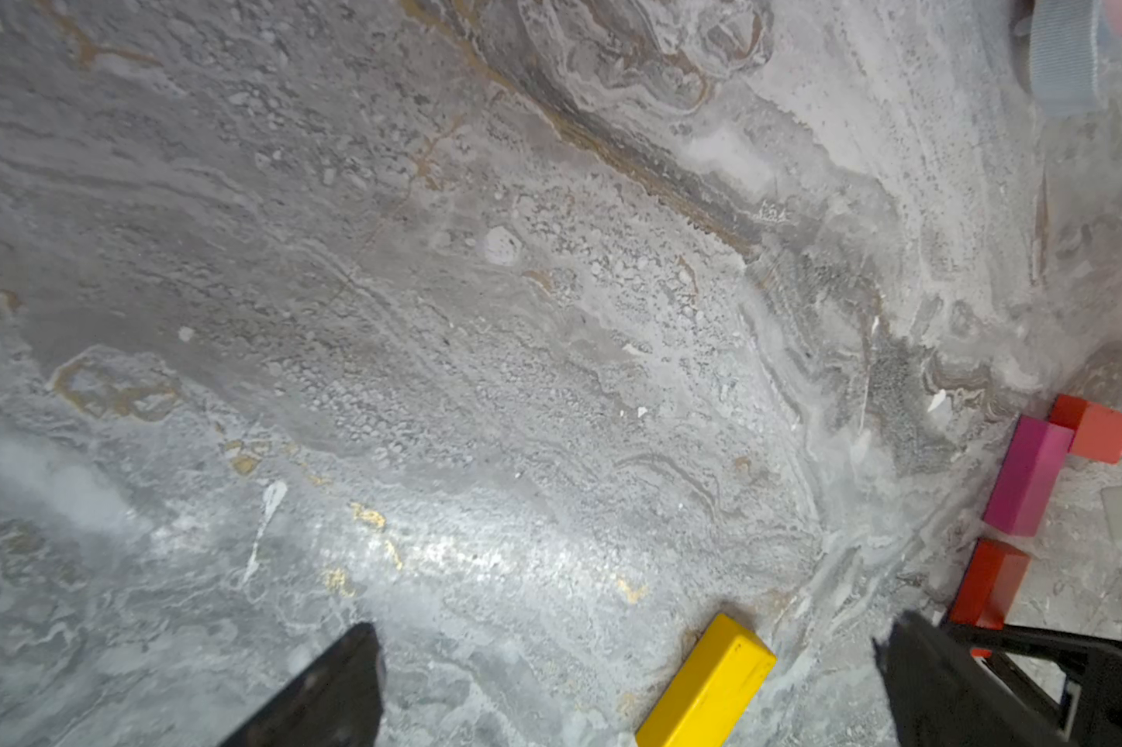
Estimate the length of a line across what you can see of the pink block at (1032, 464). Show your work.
True span ≈ 5.9 cm
Opposite edges: (1006, 532), (1049, 422)
Apparent span = √((1049 - 1006)² + (532 - 422)²) = 118 px
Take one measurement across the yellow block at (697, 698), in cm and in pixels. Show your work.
True span ≈ 3.2 cm
Opposite edges: (672, 681), (735, 723)
Apparent span = √((735 - 672)² + (723 - 681)²) = 76 px
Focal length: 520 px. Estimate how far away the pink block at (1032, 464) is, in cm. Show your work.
Distance from the camera = focal length × true span / apparent span = 520 × 5.9 / 118 = 26.0 cm
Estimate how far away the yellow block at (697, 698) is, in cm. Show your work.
Distance from the camera = focal length × true span / apparent span = 520 × 3.2 / 76 = 21.9 cm
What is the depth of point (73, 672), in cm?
12.7
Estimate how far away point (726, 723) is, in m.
0.213
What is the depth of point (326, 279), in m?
0.132
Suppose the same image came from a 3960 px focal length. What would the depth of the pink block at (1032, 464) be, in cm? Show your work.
Distance from the camera = focal length × true span / apparent span = 3960 × 5.9 / 118 = 198.0 cm
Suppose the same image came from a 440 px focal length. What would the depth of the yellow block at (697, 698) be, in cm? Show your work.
Distance from the camera = focal length × true span / apparent span = 440 × 3.2 / 76 = 18.5 cm
